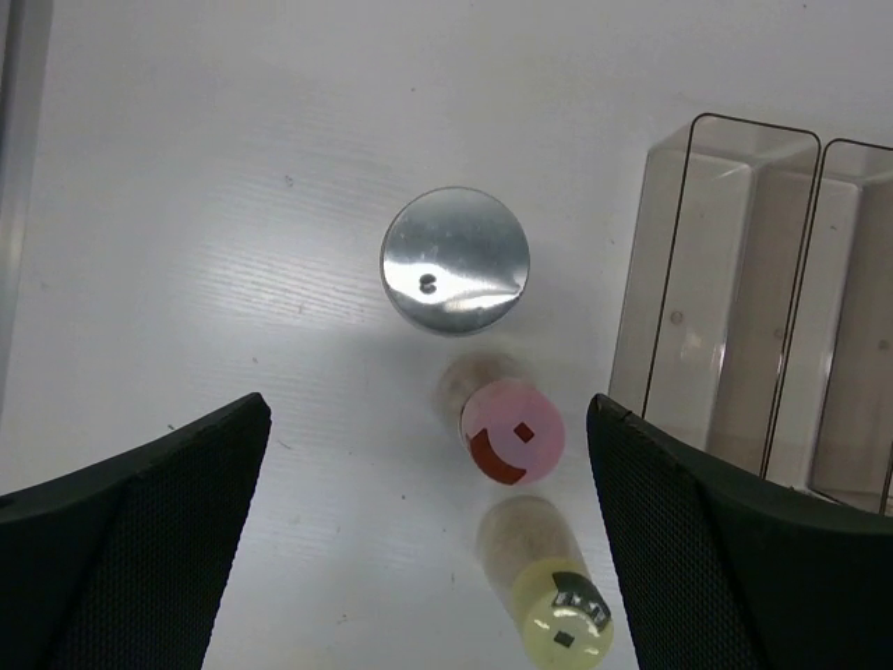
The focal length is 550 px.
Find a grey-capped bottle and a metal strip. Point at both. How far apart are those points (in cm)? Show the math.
Grey-capped bottle: pixel (456, 260), depth ≈ 21.1 cm
Metal strip: pixel (21, 168), depth ≈ 33.5 cm
Gap in the image plane ≈ 27.7 cm
Depth gap = 33.5 - 21.1 = 12.4 cm
Straight-line distance = √(gap in the image plane² + depth gap²) = √(27.7² + 12.4²) = 30.3 cm
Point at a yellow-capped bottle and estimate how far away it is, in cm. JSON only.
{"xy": [565, 620], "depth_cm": 26.9}
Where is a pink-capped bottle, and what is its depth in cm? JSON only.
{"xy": [512, 432], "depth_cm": 26.0}
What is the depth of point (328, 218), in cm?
35.1
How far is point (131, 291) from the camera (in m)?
0.344
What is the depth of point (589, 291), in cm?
36.8
